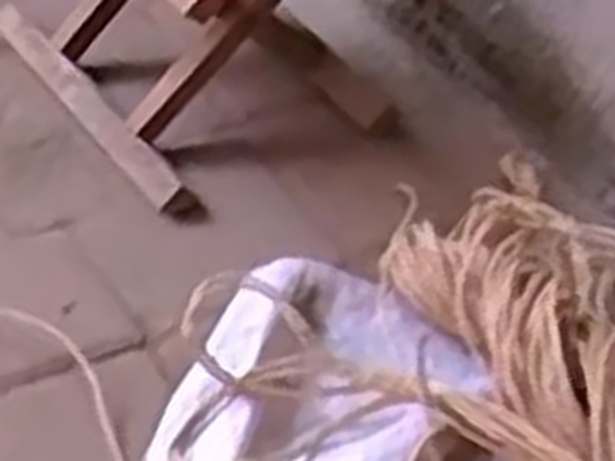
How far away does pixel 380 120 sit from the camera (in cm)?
144.3

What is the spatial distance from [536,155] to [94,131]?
41.7 centimetres

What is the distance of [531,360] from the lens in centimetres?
108.3

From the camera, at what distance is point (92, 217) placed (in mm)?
1294

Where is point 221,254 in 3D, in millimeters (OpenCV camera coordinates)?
(-75, 21, 1266)

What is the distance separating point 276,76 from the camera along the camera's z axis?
1464 millimetres

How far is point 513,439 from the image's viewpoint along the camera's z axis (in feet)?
3.559

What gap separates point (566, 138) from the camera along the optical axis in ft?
4.559

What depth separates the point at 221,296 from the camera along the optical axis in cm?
120.8

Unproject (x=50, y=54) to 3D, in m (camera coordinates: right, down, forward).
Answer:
(-0.250, -0.172, 1.414)

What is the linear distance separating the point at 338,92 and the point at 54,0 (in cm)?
32.4

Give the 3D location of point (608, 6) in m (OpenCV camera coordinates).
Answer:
(0.250, -0.189, 1.291)

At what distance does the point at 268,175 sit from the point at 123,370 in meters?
0.283

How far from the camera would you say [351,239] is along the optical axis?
131.7 centimetres

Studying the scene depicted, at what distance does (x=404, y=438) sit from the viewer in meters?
1.085

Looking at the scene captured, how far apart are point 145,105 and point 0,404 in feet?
1.129
